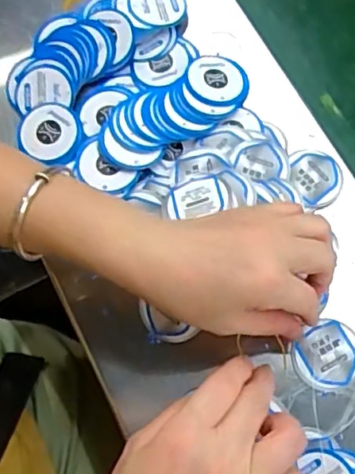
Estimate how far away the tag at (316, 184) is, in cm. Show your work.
Opposite edges: (315, 150), (315, 210)
Physical size ≈ 4.5 cm
Apparent size = 210 − 150 = 60 px
Focal length ≈ 580 px
Depth = focal length × physical size / apparent size = 580 × 4.5 / 60 = 43.5 cm
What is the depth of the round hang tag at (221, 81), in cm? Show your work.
Opposite edges: (186, 81), (248, 82)
Physical size ≈ 5.0 cm
Apparent size = √((248 − 186)² + (82 − 81)²) = 62 px
Depth = focal length × physical size / apparent size = 580 × 5.0 / 62 = 46.8 cm
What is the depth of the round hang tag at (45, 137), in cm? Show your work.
Opposite edges: (16, 134), (81, 134)
Physical size ≈ 5.1 cm
Apparent size = 81 − 16 = 65 px
Depth = focal length × physical size / apparent size = 580 × 5.1 / 65 = 45.5 cm
